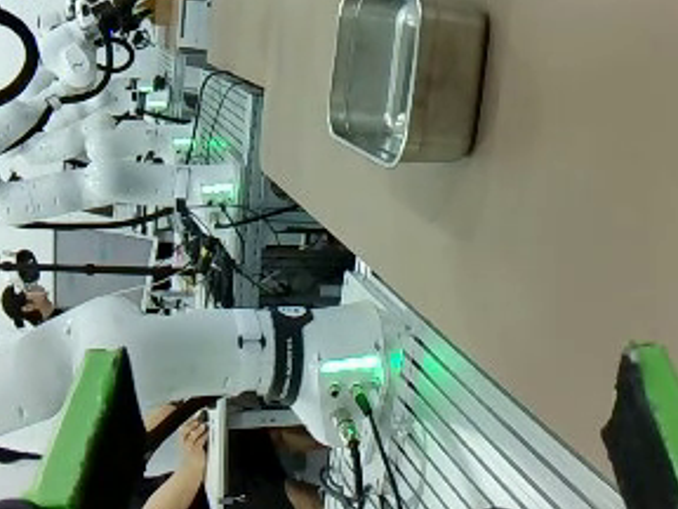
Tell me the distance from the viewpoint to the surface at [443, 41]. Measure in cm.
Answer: Roughly 53.9 centimetres
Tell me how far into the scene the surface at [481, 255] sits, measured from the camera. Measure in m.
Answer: Roughly 0.570 metres
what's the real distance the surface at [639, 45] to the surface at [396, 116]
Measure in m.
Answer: Roughly 0.317 metres
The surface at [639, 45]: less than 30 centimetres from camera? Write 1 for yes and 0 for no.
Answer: 0
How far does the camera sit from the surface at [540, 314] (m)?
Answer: Roughly 0.497 metres
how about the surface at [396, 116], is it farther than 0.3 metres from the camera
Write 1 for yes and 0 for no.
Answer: 1
